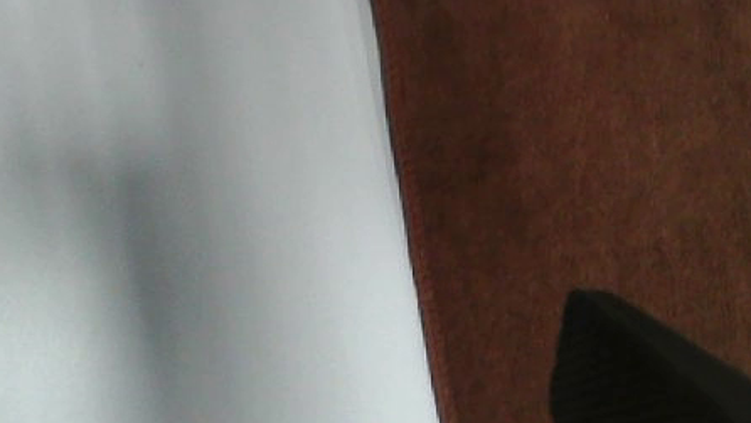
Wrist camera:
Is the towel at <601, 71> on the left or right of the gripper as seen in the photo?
right
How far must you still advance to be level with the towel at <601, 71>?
125 mm
